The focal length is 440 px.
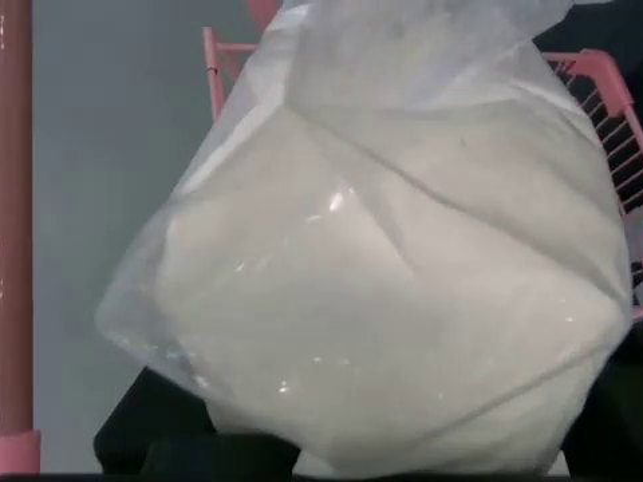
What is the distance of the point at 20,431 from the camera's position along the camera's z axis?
226mm

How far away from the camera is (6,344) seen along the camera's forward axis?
0.239m

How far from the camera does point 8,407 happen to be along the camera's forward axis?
22.9 cm

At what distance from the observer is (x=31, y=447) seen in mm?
226
